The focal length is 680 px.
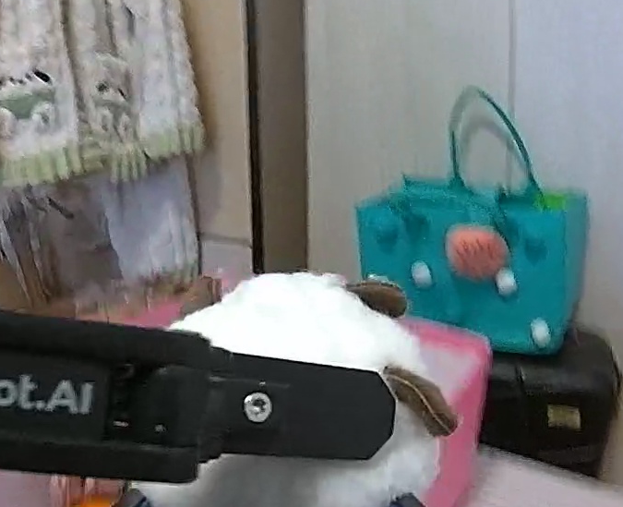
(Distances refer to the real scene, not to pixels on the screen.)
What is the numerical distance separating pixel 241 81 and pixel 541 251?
0.721m

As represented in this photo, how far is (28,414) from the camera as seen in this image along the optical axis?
0.078m

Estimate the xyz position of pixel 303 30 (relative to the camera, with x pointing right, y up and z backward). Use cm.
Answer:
(-1.1, 42.7, -126.9)

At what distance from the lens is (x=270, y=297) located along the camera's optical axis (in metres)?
0.147

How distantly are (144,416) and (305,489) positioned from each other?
0.171 feet

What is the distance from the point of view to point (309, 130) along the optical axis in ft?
3.926

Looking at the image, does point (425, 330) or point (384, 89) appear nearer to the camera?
point (425, 330)

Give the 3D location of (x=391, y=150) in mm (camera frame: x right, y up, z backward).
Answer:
(135, 173, -1146)

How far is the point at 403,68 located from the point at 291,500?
3.434 ft

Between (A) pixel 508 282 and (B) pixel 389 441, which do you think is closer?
(B) pixel 389 441

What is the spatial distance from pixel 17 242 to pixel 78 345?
169.3 centimetres

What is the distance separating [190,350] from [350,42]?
1.102 metres

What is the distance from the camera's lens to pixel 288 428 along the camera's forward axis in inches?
4.69

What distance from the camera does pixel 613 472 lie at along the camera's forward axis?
1114 mm

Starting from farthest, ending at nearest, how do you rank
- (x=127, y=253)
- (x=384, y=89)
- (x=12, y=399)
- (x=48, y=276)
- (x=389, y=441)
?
(x=48, y=276)
(x=127, y=253)
(x=384, y=89)
(x=389, y=441)
(x=12, y=399)

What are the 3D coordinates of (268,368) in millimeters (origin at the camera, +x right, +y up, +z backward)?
(-7, -19, -116)

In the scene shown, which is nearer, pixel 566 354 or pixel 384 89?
pixel 566 354

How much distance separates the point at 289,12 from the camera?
1.261 meters

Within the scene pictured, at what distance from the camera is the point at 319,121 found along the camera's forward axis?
3.880 ft

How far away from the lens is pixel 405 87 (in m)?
1.107

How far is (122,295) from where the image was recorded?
1.351 meters

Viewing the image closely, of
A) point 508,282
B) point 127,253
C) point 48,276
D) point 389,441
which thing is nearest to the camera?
point 389,441

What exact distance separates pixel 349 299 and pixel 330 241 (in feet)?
3.546
